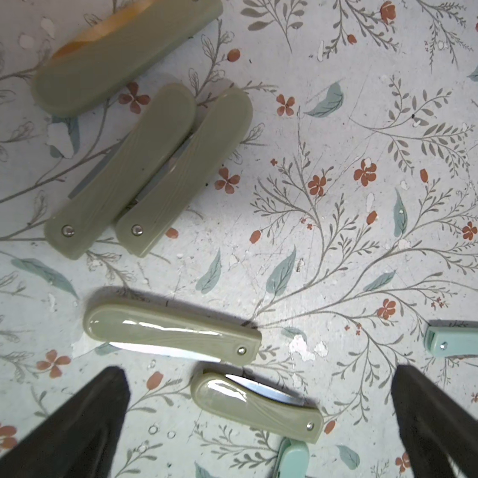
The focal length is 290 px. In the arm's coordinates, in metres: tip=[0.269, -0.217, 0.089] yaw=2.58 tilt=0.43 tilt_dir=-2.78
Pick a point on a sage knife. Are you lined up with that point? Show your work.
Sage knife: pixel (257, 405)
Spot straight below the gripper: (230, 288)
Offset right in the picture ≈ 0.015 m
Offset up in the picture ≈ -0.072 m
Picture right, in the arm's axes = (cos(yaw), sin(yaw)) = (cos(2.58), sin(2.58)) = (-0.846, 0.533)
Picture up, in the arm's axes = (-sin(yaw), cos(yaw)) = (-0.533, -0.846)
Move = offset right × picture right + offset up × picture up = 0.015 × (-0.846, 0.533) + (-0.072) × (-0.533, -0.846) = (0.026, 0.069) m
Goal = tip + move = (0.269, -0.217) + (0.026, 0.069) = (0.295, -0.148) m
Distance to move = √(0.026² + 0.069²) = 0.074 m
Lined up (within 0.02 m)? 0.074 ≥ 0.02, so no
